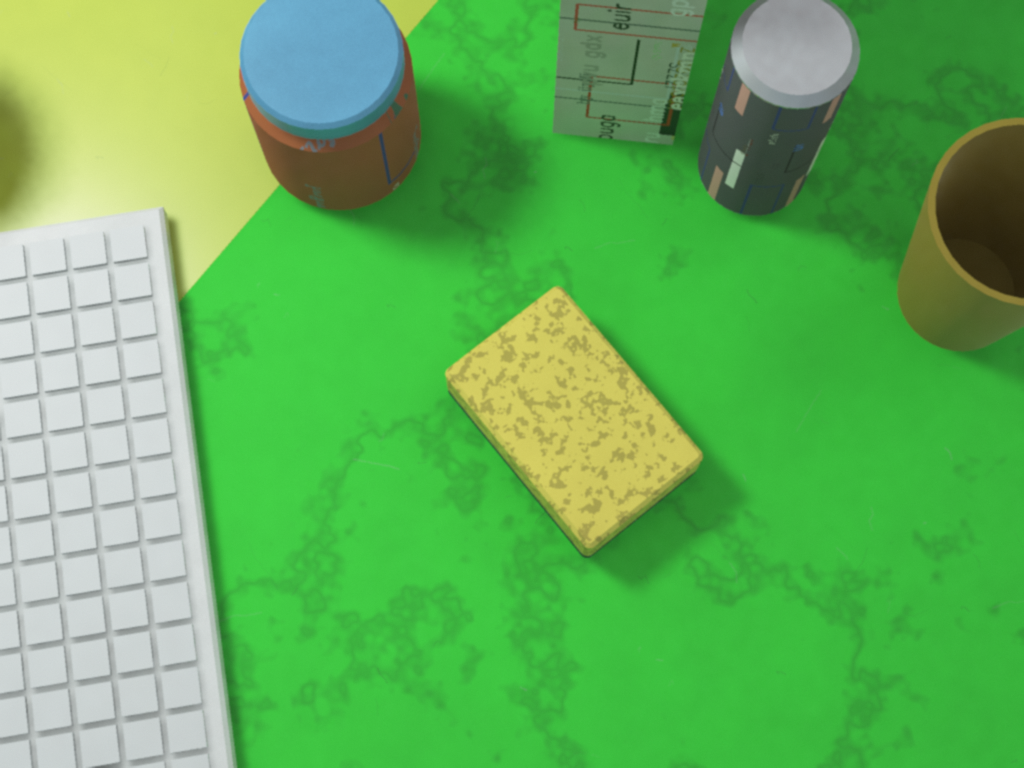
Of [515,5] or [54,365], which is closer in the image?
[54,365]

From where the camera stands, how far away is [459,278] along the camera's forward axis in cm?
79.6

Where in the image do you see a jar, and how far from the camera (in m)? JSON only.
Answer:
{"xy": [331, 99], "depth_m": 0.713}

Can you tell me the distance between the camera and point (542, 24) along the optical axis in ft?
2.72

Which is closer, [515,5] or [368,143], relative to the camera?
[368,143]

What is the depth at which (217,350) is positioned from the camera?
0.79 m

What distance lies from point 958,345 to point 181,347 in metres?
0.36

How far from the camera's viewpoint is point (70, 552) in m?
0.75

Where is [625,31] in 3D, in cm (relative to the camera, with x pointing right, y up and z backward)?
(4.8, 14.9, -70.2)

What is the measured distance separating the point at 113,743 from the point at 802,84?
40.6cm

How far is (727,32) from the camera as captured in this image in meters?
0.83

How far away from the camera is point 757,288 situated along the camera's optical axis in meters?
0.80

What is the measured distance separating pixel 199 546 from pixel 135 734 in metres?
0.09

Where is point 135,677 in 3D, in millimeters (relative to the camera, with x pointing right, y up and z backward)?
(-165, -129, -731)

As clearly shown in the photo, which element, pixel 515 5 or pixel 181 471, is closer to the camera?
pixel 181 471

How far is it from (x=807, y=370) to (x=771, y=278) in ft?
0.16

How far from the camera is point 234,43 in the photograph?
82.6cm

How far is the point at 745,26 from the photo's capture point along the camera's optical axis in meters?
0.68

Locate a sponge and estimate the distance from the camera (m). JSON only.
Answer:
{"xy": [572, 421], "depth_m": 0.745}
